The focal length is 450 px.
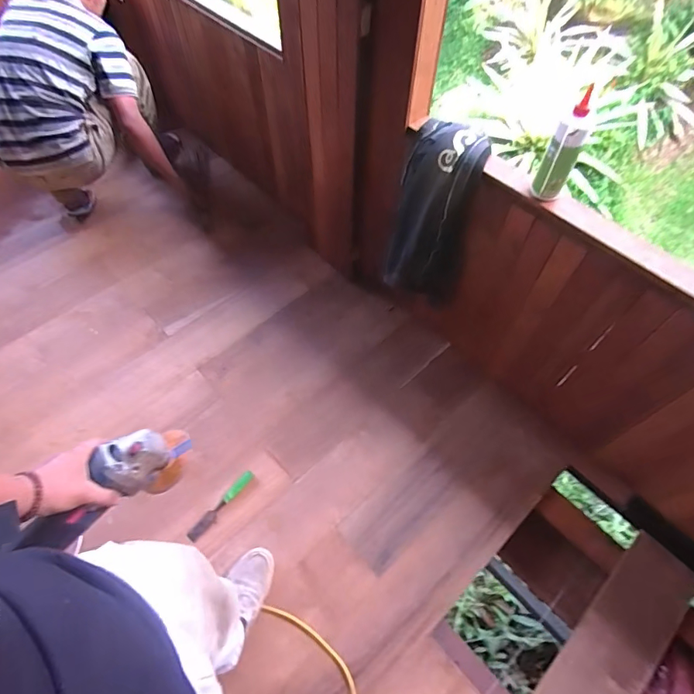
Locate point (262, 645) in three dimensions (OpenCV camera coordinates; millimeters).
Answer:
(-206, 733, 1099)

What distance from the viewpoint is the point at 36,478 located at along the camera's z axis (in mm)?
558

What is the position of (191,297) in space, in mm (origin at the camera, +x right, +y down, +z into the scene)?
(-572, -184, 1650)

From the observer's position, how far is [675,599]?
1.113 metres

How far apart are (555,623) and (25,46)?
2.429m

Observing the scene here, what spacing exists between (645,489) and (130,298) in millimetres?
1817

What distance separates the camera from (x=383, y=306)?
1.636 metres

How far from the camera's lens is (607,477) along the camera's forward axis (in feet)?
4.440

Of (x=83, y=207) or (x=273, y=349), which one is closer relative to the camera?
(x=273, y=349)

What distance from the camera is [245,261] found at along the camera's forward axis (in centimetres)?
172.8

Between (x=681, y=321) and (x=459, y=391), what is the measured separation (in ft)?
2.077

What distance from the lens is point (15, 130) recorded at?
1545mm

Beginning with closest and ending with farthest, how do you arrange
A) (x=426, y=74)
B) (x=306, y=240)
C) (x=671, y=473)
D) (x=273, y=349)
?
(x=426, y=74)
(x=671, y=473)
(x=273, y=349)
(x=306, y=240)

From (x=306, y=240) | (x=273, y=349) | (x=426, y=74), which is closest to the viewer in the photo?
(x=426, y=74)

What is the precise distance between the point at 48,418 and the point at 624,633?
1753 mm

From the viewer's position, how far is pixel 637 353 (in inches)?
42.06

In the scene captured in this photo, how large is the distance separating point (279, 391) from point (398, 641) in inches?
30.21

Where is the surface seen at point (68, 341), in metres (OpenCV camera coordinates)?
(-1.011, -0.021, 1.625)

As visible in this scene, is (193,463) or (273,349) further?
(273,349)

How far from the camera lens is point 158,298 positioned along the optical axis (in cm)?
165.0

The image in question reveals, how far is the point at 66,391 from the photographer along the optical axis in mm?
1504

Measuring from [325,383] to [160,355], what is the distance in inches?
22.77

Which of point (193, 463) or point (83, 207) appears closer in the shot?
point (193, 463)
